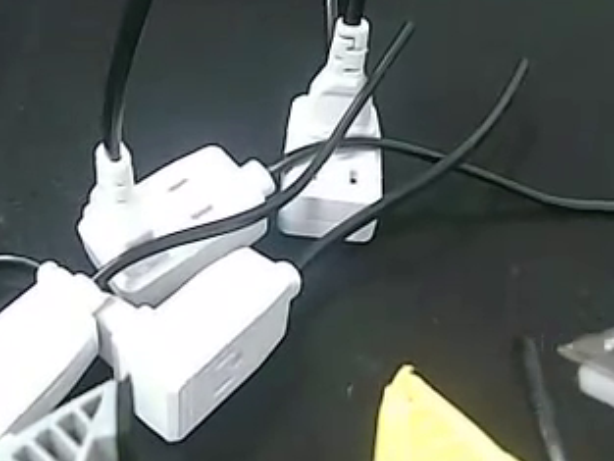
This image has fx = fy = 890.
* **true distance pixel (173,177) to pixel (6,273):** 5.6 cm
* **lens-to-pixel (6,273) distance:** 24.7 cm
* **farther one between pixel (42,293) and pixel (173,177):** pixel (173,177)
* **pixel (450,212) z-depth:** 29.1 cm
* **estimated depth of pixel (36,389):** 19.8 cm
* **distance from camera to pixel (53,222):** 26.2 cm
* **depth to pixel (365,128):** 27.6 cm
